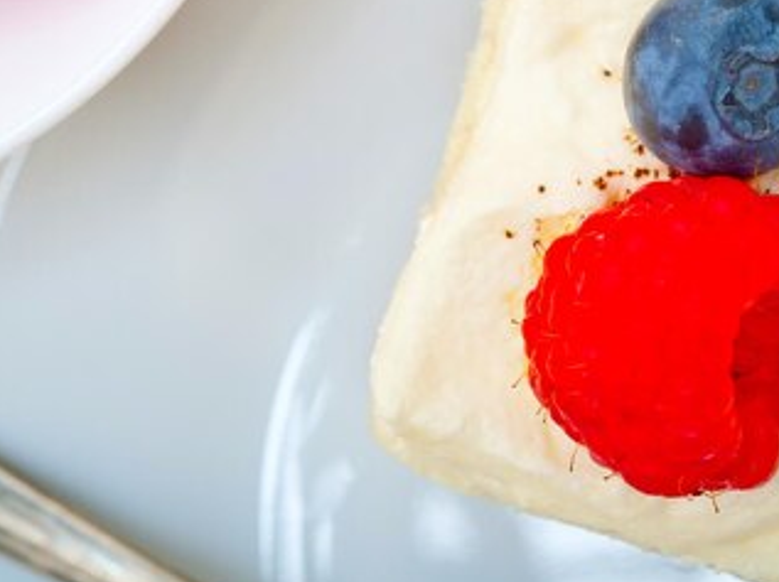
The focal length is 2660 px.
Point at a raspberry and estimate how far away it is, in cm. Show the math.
Pixel: (674, 335)
Edge pixels: (645, 492), (704, 180)
Size in pixels = √((704 - 645)² + (492 - 180)²) = 318 px
Real size ≈ 2.1 cm
Distance = focal length × real size / size in pixels = 2660 × 2.1 / 318 = 17.6 cm
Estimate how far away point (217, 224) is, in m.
0.218
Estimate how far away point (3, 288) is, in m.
0.214
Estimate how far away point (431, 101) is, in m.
0.222
